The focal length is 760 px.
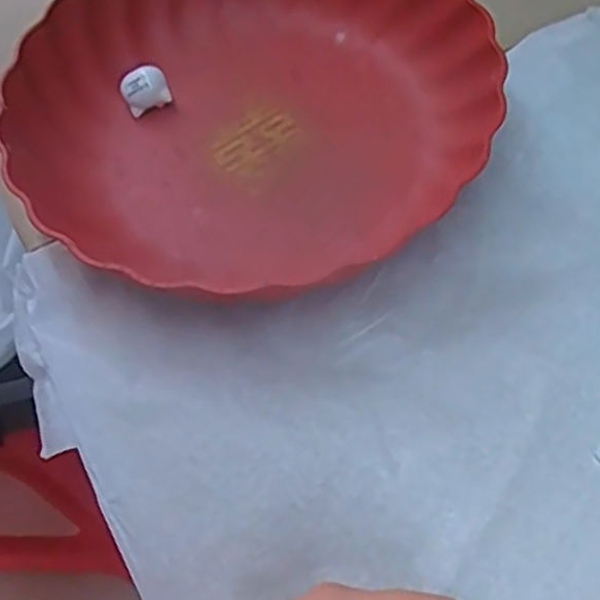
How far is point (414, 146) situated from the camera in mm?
399

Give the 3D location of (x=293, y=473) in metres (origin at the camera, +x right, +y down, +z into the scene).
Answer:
(-0.002, 0.071, 0.310)

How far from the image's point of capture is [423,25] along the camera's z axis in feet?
1.382

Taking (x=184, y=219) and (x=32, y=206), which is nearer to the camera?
(x=32, y=206)

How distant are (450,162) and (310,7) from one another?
0.151 metres

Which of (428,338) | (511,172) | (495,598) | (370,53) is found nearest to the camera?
(495,598)

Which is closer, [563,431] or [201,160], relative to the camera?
[563,431]

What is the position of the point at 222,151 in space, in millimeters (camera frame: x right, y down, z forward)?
(-42, -81, 415)

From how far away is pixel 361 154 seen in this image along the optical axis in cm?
40.2

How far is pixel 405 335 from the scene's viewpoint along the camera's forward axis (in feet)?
1.143

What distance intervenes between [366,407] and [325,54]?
226 mm

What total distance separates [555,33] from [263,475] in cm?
29.4

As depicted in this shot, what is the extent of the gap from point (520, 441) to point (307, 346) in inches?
4.04

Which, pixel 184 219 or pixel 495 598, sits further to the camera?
pixel 184 219

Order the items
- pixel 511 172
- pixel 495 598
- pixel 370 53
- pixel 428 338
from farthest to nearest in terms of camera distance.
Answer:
pixel 370 53, pixel 511 172, pixel 428 338, pixel 495 598

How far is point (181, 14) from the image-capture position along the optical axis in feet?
1.515

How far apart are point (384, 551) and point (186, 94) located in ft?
0.923

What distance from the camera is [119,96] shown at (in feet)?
1.405

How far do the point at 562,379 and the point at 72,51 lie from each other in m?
0.310

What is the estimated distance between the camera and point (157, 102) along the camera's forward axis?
1.409 ft

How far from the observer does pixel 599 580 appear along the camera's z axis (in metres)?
0.290

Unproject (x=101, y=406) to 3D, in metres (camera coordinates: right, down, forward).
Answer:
(-0.085, 0.046, 0.328)

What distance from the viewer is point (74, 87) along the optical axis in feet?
1.372
